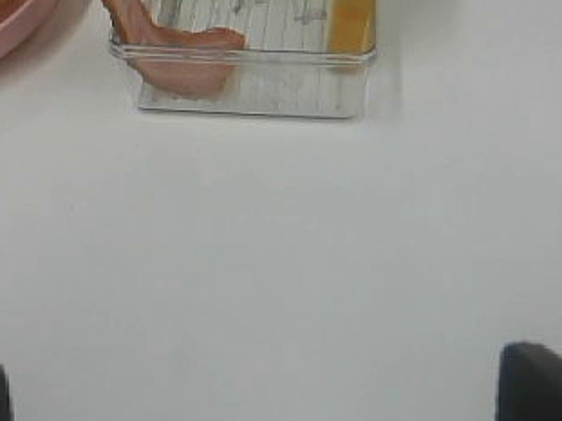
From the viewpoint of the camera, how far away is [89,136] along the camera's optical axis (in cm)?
46.7

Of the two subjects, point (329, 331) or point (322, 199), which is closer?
point (329, 331)

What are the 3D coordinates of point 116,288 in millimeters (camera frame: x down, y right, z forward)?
(35, -75, 410)

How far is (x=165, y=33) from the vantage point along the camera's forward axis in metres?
0.495

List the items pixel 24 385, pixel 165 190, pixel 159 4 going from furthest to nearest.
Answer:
pixel 159 4 → pixel 165 190 → pixel 24 385

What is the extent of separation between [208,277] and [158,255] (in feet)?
0.090

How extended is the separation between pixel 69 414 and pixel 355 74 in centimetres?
20.9

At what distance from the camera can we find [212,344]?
392 millimetres

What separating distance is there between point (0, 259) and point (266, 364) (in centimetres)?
13.6

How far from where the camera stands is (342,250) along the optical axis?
42.1cm

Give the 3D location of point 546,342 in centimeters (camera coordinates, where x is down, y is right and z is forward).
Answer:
(5.6, 11.2, 39.1)

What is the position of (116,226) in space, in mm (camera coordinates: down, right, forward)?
(8, -79, 431)

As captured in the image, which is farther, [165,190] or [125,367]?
[165,190]

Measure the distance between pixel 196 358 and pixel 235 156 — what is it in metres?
0.115

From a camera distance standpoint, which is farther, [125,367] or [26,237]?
[26,237]

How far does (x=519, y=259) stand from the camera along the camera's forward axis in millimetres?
417

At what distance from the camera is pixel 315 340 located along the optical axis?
392 mm

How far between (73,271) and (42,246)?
2.2 centimetres

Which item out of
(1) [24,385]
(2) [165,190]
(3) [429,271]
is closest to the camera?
(1) [24,385]

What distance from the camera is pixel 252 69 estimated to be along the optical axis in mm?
448

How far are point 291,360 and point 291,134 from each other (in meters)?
0.130

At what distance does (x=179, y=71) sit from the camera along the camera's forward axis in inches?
17.89

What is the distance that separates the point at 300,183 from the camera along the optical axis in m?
0.446
